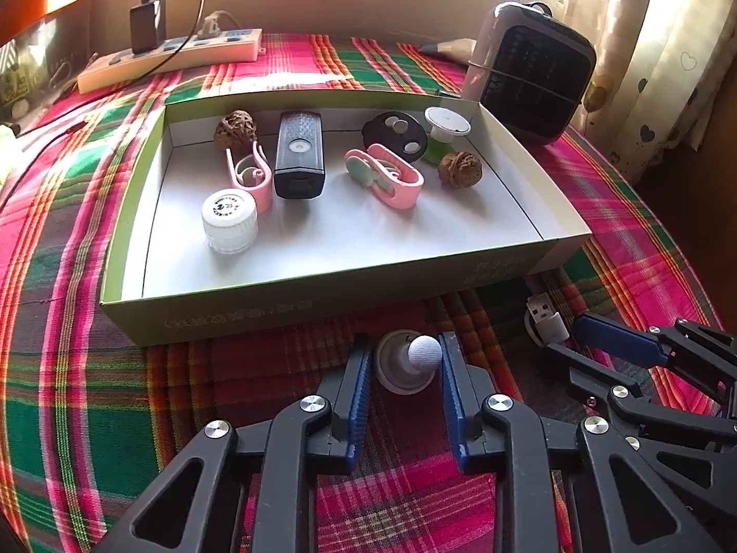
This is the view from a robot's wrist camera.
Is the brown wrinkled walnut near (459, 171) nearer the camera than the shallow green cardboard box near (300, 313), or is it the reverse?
the shallow green cardboard box
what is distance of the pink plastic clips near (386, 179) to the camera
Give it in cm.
17.6 cm
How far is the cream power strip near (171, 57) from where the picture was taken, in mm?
230 mm
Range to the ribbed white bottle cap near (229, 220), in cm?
12.5 cm
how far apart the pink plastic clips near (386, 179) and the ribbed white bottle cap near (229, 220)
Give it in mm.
88 mm
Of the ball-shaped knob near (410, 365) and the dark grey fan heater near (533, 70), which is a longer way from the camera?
the dark grey fan heater
